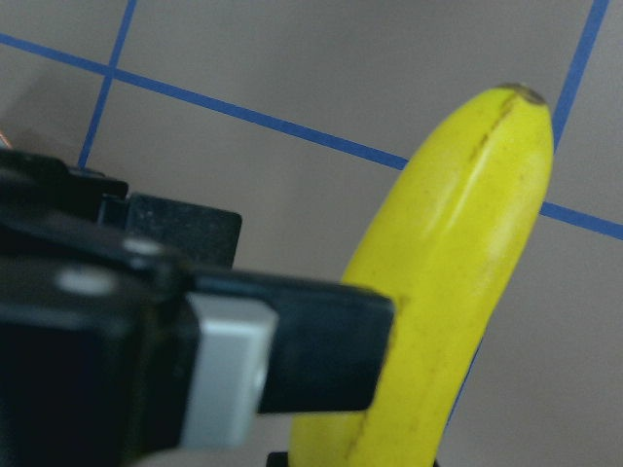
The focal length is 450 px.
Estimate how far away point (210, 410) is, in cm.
6.7
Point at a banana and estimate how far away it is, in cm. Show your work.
Pixel: (442, 245)
Opposite edges: (354, 254), (492, 311)
Apparent size = √((492 - 354)² + (311 - 254)²) = 149 px
Actual size ≈ 4.1 cm
Distance = focal length × actual size / apparent size = 450 × 4.1 / 149 = 12.4 cm
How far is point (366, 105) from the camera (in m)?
0.370
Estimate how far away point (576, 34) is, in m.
0.327
